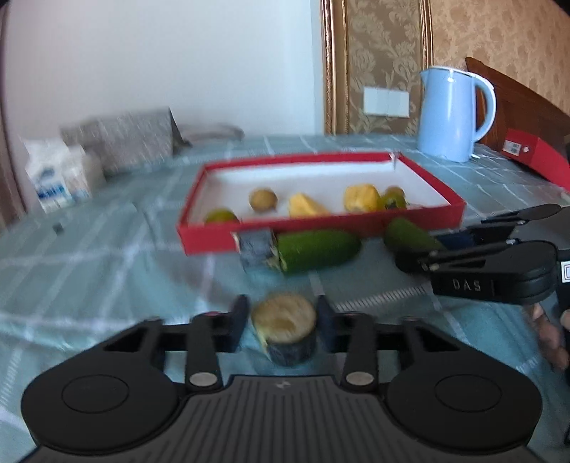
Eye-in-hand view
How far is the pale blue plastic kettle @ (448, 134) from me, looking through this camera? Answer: 507 mm
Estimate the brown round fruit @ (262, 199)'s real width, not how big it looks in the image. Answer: 32 mm
